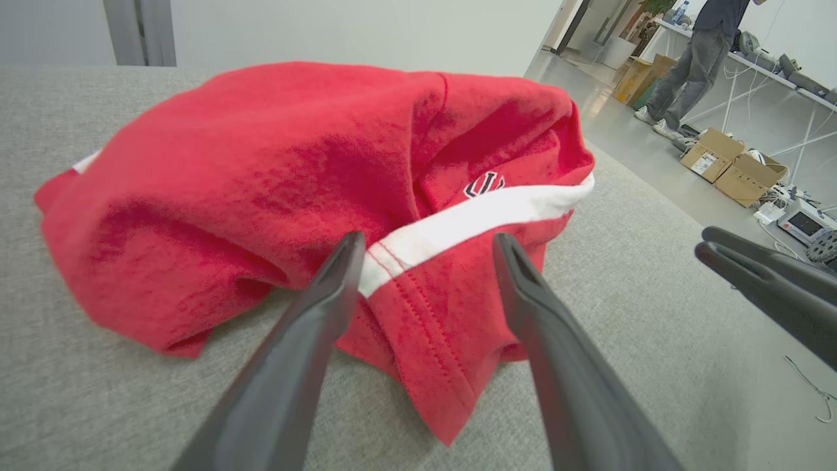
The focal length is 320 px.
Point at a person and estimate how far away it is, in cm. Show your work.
Pixel: (699, 58)
Edges: (682, 53), (717, 75)
Span in pixels = sqrt((717 - 682)^2 + (75 - 53)^2) = 41 px
True span ≈ 28.5 cm
Distance = focal length * true span / span in pixels = 320 * 28.5 / 41 = 222.4 cm
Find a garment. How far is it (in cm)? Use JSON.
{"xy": [293, 176], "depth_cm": 8.8}
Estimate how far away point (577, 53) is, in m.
3.764
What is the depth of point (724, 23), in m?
2.054
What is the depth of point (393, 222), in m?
0.111
